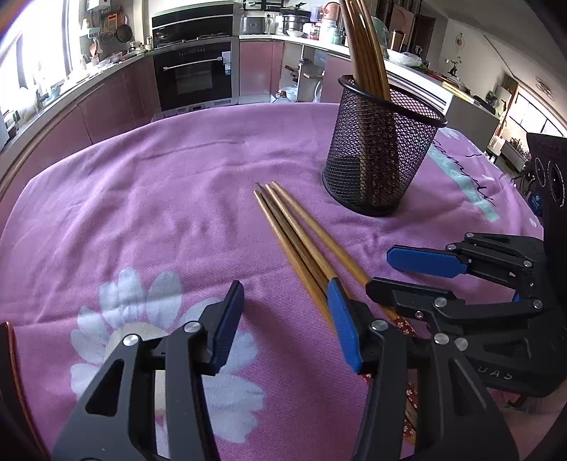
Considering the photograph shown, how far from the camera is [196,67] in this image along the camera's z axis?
1.52 m

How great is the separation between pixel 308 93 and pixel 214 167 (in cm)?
164.2

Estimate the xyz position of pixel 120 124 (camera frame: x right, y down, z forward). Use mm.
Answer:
(-996, -635, 923)

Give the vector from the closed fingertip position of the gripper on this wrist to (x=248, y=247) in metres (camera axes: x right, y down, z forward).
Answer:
(-0.024, -0.022, 0.017)

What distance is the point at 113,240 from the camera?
13.6 cm

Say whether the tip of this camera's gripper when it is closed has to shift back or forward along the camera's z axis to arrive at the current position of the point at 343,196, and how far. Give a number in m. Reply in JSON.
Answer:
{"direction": "forward", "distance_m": 0.046}

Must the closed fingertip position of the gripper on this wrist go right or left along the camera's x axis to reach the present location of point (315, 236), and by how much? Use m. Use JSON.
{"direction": "right", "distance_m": 0.022}

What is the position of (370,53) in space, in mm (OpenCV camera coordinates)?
(74, -152, 131)

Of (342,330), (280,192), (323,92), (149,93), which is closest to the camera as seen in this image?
(342,330)

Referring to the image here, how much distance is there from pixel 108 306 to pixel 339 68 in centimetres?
129.6

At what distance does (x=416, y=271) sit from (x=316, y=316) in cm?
7.8

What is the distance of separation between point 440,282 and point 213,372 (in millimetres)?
168

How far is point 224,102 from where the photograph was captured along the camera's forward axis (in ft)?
6.37

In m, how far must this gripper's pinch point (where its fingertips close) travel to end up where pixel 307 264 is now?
0.02

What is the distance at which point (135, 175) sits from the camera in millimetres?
182

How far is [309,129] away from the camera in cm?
25.2

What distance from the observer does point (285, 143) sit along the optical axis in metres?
0.23

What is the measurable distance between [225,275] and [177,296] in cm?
3.5

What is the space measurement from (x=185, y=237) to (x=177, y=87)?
2.24 m

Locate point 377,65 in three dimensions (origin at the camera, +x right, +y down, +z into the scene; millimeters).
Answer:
(80, -141, 135)

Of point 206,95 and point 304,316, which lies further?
point 206,95

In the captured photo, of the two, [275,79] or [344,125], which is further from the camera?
[275,79]

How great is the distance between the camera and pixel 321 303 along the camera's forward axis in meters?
0.12

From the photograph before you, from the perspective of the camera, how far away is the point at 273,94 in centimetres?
200.7

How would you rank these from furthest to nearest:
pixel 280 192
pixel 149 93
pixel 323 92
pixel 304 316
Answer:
pixel 149 93
pixel 323 92
pixel 280 192
pixel 304 316

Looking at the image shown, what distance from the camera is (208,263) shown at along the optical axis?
136 millimetres

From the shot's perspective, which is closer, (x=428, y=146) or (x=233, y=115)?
(x=428, y=146)
